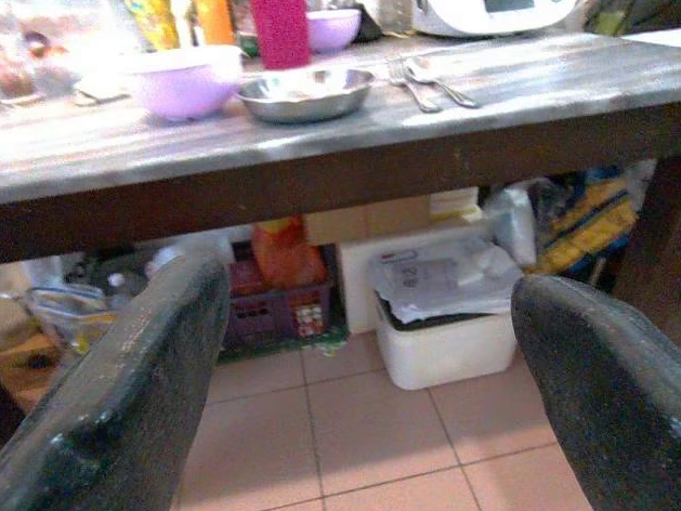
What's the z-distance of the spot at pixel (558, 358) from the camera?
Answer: 83 mm
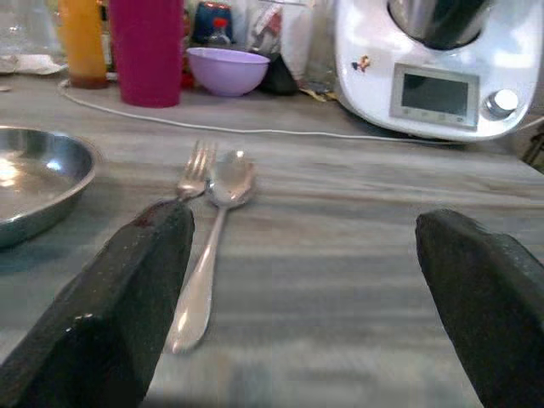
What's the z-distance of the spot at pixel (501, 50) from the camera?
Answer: 511 mm
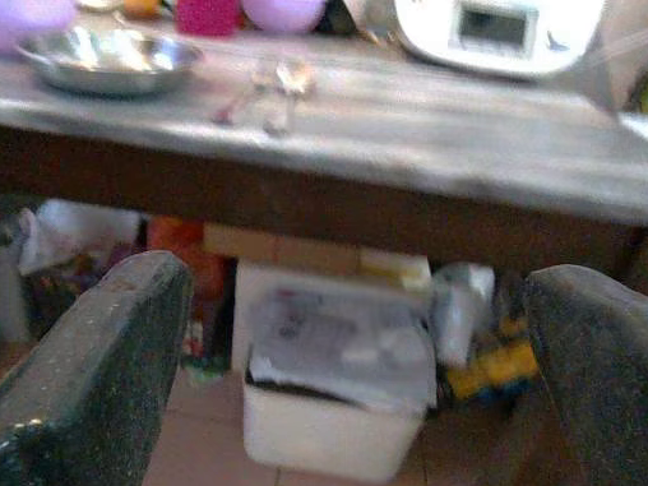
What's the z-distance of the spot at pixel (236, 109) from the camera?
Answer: 448 mm
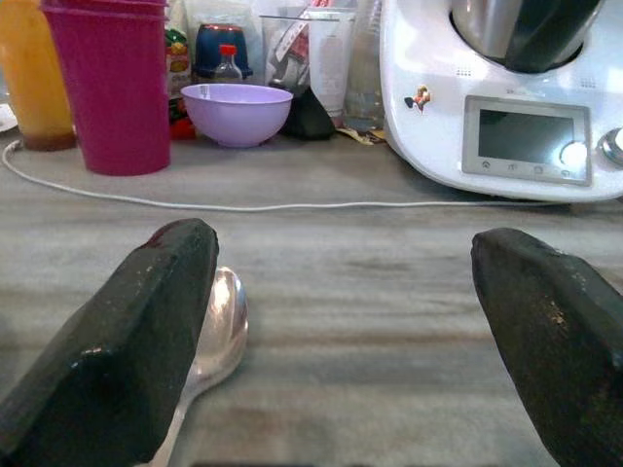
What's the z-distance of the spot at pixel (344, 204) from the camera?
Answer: 364 mm
